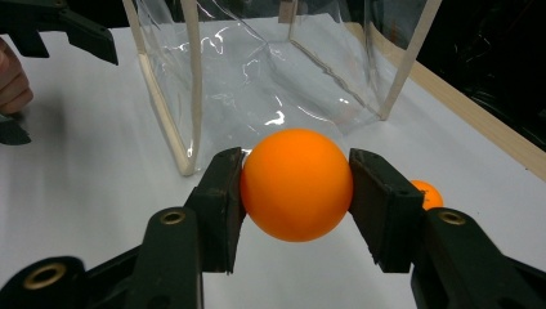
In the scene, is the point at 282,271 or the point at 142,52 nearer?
the point at 282,271

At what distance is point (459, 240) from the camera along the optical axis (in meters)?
0.057

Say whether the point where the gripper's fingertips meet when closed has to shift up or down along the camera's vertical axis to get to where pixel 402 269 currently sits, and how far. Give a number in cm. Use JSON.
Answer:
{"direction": "down", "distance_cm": 2.3}

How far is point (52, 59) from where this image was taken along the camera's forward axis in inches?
12.68

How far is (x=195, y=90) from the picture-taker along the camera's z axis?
0.587ft

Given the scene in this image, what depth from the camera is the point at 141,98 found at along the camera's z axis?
29.9cm

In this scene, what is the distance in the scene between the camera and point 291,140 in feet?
0.259

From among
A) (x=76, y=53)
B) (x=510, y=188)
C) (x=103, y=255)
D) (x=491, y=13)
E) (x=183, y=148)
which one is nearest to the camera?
(x=103, y=255)

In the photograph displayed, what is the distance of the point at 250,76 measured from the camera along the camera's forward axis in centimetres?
35.4

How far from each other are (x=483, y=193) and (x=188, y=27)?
0.305 metres

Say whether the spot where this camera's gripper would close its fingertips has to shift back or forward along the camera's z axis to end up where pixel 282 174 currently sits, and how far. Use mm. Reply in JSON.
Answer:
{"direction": "back", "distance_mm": 39}

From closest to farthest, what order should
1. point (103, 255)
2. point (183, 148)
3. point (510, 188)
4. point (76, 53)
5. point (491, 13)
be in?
point (103, 255), point (183, 148), point (510, 188), point (76, 53), point (491, 13)

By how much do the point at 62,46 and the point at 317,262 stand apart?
38.4 cm

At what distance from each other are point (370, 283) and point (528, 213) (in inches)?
7.54

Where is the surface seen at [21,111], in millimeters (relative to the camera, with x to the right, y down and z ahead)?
(-239, -41, 264)

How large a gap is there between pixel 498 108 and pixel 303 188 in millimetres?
1910

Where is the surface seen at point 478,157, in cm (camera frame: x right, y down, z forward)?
(23.1, 0.4, 31.2)

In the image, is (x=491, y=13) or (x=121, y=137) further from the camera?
(x=491, y=13)

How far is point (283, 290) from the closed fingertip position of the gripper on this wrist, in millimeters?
118

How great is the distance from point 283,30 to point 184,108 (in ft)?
0.713

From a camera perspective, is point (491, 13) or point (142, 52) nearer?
point (142, 52)

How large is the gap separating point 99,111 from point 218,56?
16.2 centimetres

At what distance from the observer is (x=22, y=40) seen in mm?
205

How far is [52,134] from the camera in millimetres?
252

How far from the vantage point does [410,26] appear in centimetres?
26.6

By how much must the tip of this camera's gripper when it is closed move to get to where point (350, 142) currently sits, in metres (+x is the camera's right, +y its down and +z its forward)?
(0.075, -0.019, 0.188)

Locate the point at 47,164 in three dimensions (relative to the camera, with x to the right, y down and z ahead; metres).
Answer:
(-0.187, 0.008, 0.231)
